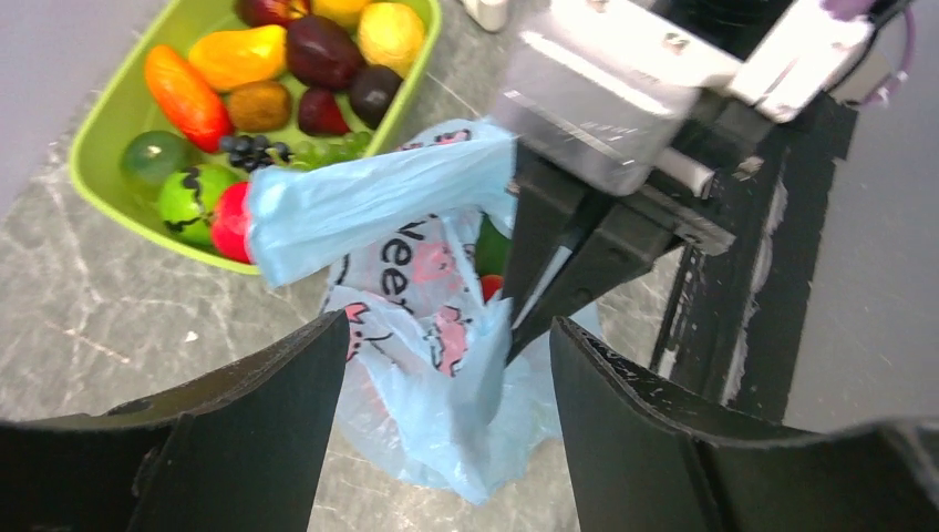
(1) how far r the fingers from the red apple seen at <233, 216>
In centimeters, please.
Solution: 32.0
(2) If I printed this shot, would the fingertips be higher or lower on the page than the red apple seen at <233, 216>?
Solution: lower
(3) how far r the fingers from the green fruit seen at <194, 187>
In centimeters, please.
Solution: 38.6
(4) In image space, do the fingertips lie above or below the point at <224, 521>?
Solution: above
